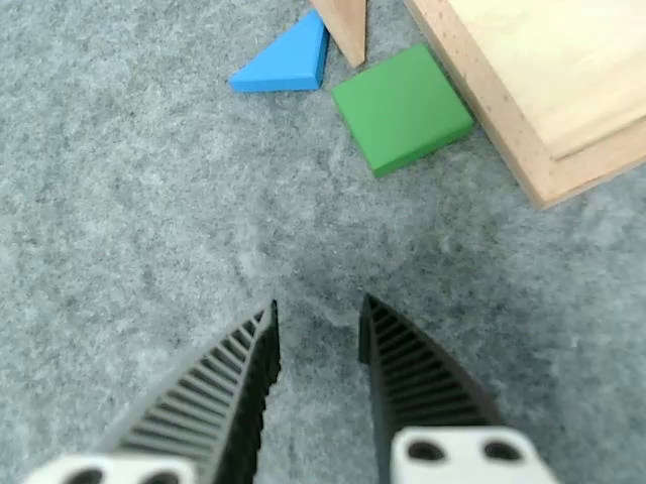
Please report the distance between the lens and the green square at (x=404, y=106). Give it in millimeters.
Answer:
145
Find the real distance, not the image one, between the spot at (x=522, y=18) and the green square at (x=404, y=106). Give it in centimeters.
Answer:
4.3
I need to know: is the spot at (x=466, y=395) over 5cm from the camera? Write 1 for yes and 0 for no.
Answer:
1
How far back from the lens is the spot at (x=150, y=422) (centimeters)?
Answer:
8.5
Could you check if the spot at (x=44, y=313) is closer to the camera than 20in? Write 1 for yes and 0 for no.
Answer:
1
